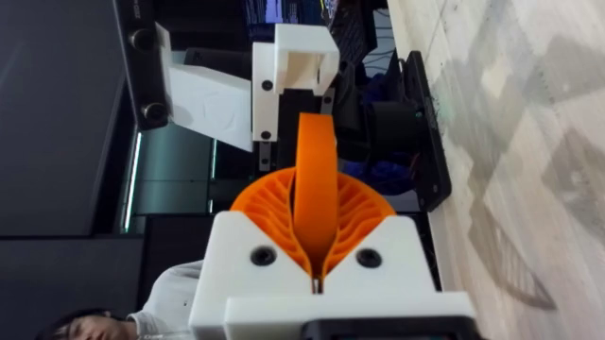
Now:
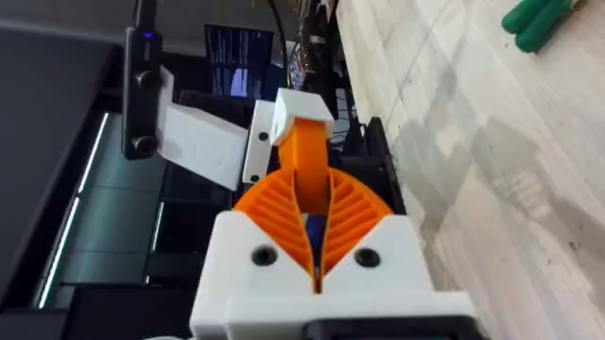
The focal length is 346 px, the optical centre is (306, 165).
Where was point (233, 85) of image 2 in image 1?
[267, 11]
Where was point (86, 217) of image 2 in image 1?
[150, 151]
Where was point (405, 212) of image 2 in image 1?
[444, 165]
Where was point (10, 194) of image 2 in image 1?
[80, 135]
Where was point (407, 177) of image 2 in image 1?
[450, 123]
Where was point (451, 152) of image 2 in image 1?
[499, 102]
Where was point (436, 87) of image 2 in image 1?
[486, 16]
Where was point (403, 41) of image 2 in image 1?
out of view
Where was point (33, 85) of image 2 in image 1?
[80, 27]
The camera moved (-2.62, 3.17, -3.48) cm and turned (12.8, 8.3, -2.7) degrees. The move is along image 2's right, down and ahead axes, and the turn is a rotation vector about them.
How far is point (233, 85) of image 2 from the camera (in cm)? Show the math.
Same point in image 1: (267, 11)
Lens distortion: small
With the camera's turn undone = (267, 11) rotated by (-12.8, -8.3, 2.7) degrees = (225, 91)
Disparity in x = 225 - 233 = -8 px, too small to triangulate
Estimated depth ≈ 200.7 cm
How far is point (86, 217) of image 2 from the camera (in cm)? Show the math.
Same point in image 1: (150, 151)
Lens distortion: small
With the camera's turn undone = (150, 151) rotated by (-12.8, -8.3, 2.7) degrees = (81, 222)
Disparity in x = 81 - 86 = -5 px, too small to triangulate
Estimated depth ≈ 345.8 cm
